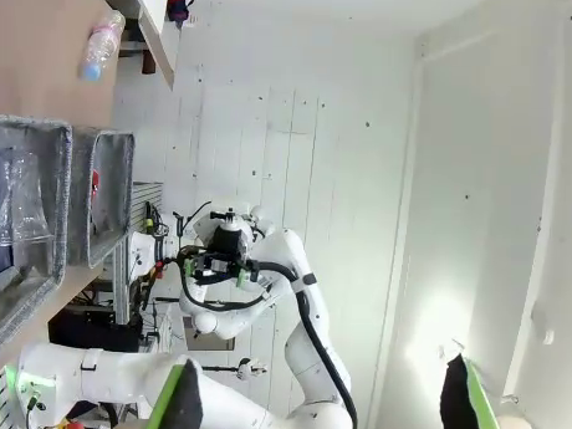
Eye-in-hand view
The range from the camera to the point at (219, 81) is 3.59 m.
Out of the point at (420, 151) and the point at (83, 51), closest to the camera is the point at (83, 51).
Measured point to point, the point at (219, 81) and the point at (547, 149) are 2.56 m apart.
The camera sees the point at (499, 166) at a depth of 2.43 m.
The depth of the point at (551, 49) is 1.94 m.
Between the point at (10, 166) and the point at (547, 149), the object deeper in the scene is the point at (547, 149).
